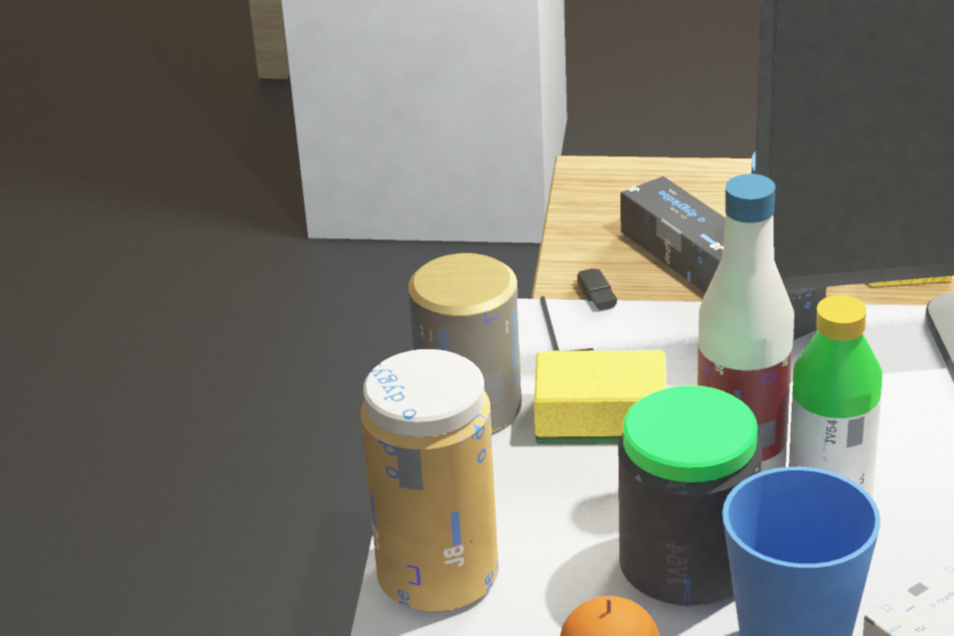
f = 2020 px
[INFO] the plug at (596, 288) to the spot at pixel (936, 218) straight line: 28 centimeters
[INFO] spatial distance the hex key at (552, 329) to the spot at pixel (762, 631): 39 centimeters
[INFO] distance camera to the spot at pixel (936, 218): 137 centimeters
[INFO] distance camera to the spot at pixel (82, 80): 334 centimeters
